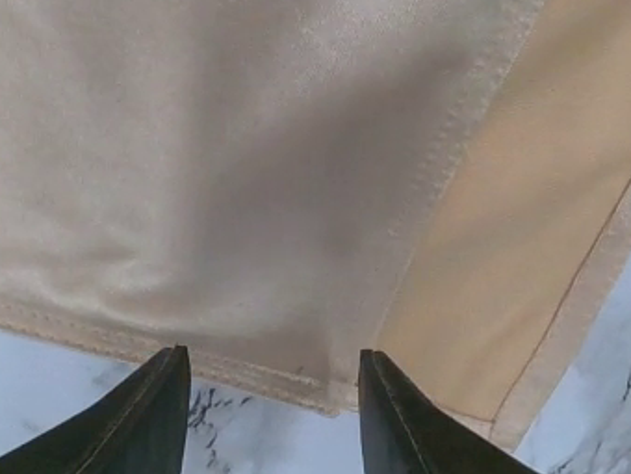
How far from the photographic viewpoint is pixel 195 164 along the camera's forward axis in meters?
0.162

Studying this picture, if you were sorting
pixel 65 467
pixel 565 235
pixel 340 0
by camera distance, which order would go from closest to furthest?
pixel 65 467 < pixel 340 0 < pixel 565 235

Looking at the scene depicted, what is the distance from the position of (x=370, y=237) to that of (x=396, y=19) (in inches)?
1.93

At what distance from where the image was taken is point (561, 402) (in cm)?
19.6

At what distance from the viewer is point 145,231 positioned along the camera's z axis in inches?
6.68

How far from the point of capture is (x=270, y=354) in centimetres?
18.6

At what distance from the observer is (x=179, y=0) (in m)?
0.147

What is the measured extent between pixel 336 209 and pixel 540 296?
5.4 cm

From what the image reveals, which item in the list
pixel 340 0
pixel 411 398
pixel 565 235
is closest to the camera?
pixel 411 398

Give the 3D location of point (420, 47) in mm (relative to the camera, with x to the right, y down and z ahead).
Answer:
(21, -39, 151)

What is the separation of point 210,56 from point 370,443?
8.4cm

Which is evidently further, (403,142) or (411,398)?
(403,142)

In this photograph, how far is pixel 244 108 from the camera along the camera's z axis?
0.157 metres

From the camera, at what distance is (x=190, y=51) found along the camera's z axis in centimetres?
15.1

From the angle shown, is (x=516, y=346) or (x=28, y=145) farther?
(x=516, y=346)

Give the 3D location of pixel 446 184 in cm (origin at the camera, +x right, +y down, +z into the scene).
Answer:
(2.9, -1.2, 16.5)

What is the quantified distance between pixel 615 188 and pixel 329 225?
0.065 m

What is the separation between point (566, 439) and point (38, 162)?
0.514 feet

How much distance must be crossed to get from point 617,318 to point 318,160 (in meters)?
0.088

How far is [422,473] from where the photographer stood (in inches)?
3.26

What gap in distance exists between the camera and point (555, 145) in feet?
0.527

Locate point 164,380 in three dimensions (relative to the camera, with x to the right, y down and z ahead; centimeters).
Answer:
(-2.6, 2.4, 12.1)

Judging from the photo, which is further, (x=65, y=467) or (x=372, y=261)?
(x=372, y=261)
